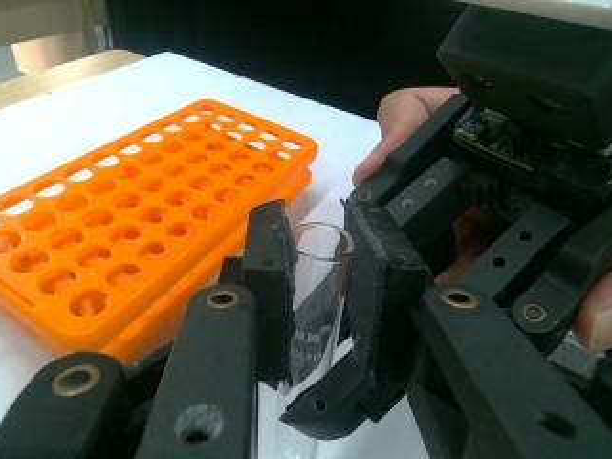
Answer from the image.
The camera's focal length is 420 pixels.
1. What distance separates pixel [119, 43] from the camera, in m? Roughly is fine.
1.35 meters
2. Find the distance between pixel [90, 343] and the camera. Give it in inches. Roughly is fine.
7 inches
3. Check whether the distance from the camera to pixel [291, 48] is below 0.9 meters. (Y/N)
N
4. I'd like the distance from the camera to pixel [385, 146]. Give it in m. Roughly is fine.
0.15 meters
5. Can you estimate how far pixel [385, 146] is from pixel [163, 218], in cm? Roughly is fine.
15 centimeters
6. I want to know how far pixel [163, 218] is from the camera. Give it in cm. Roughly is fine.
25 centimeters
